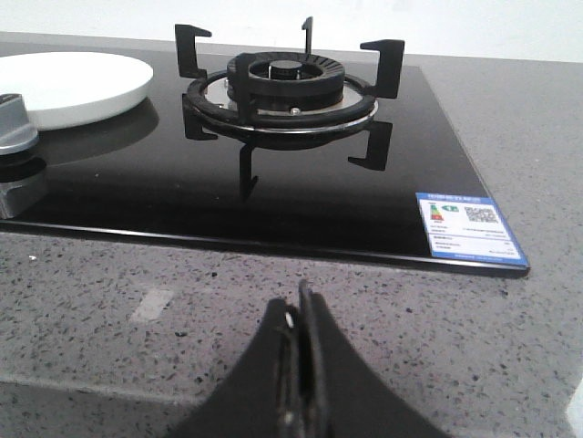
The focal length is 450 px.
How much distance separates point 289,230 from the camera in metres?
0.241

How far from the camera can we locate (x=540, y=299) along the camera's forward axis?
211 millimetres

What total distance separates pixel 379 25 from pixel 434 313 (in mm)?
545

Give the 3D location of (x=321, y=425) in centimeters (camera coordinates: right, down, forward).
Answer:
(0.5, 3.0, 6.3)

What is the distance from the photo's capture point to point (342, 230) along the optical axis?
0.242 m

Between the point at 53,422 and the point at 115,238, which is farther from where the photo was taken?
the point at 115,238

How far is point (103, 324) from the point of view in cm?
18.7

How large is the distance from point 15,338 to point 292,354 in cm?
14.4

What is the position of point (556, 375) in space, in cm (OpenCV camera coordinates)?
(10.3, 6.4, 17.4)

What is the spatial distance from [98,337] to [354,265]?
121 mm

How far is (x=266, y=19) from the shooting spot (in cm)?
65.7

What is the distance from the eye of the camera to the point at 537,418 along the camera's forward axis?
0.158 m

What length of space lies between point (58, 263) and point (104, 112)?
7.06 inches

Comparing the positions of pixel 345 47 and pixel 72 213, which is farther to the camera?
pixel 345 47

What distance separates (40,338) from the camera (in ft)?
0.589

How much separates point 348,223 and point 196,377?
4.67 inches

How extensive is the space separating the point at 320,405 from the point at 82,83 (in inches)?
17.80

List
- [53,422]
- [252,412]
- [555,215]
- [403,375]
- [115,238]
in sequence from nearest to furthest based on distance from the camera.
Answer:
[252,412] → [53,422] → [403,375] → [115,238] → [555,215]

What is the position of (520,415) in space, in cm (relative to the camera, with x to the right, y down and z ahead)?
(8.1, 7.2, 15.9)

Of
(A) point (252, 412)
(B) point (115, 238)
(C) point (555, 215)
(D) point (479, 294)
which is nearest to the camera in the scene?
(A) point (252, 412)

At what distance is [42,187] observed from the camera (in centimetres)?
27.2

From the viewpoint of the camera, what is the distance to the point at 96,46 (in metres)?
0.638

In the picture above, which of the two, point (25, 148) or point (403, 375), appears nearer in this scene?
point (403, 375)
